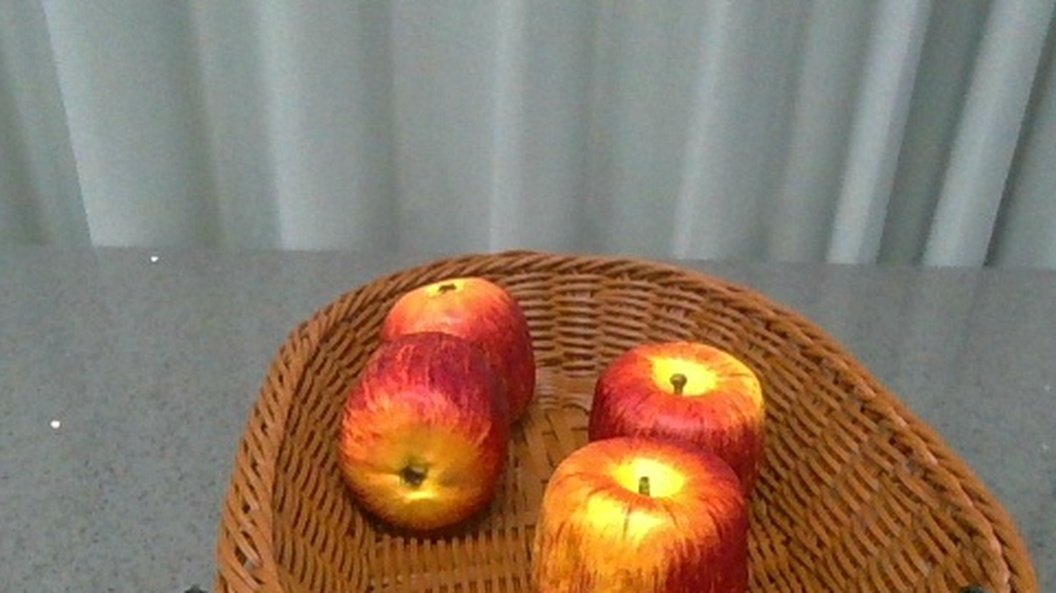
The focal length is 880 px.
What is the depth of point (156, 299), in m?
0.575
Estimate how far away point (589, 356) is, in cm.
45.6
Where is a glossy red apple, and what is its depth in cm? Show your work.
Position in the image: (692, 394)
Edge pixels: (599, 375), (763, 431)
Span in the image = √((763 − 599)² + (431 − 375)²) = 173 px
Actual span ≈ 6.6 cm
Depth = focal length × actual span / span in the image = 880 × 6.6 / 173 = 33.6 cm
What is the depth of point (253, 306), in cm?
56.6
